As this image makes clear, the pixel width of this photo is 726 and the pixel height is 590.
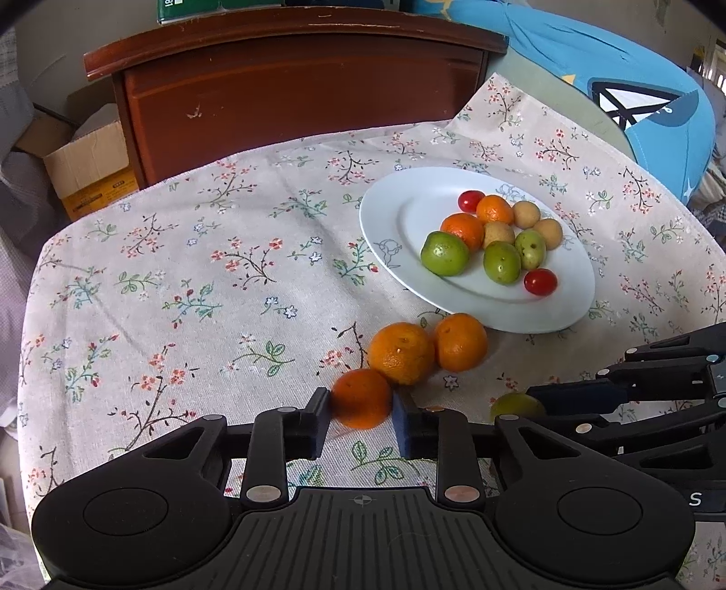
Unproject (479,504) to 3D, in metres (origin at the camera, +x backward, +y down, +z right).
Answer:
(-0.055, 0.037, 0.022)

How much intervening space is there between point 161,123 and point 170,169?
52 millimetres

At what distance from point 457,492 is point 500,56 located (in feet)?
1.718

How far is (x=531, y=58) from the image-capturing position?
1.013ft

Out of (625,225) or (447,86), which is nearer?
(625,225)

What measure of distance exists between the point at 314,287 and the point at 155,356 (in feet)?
0.366

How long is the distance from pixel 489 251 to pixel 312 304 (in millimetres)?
126

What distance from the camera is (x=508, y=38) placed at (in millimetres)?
320

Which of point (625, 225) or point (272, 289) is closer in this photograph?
point (272, 289)

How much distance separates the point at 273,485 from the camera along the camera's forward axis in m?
0.063

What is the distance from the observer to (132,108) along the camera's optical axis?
21.6 centimetres

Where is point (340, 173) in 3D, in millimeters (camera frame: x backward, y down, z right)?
(-314, -139, -24)

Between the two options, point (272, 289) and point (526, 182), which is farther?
point (526, 182)

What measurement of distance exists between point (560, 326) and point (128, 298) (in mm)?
302

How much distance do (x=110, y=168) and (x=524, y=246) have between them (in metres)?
0.488

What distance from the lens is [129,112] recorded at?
8.64 inches

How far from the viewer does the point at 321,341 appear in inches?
7.72

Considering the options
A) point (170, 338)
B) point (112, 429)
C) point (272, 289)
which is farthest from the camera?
point (272, 289)

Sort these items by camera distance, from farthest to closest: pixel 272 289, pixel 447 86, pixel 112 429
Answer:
pixel 447 86, pixel 272 289, pixel 112 429

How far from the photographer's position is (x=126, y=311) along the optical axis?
19.5cm

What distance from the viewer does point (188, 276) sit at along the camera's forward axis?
21.9 centimetres

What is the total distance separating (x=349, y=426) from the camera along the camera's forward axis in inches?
5.99

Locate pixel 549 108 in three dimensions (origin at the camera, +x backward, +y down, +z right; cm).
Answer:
(-31.7, -25.5, 23.0)
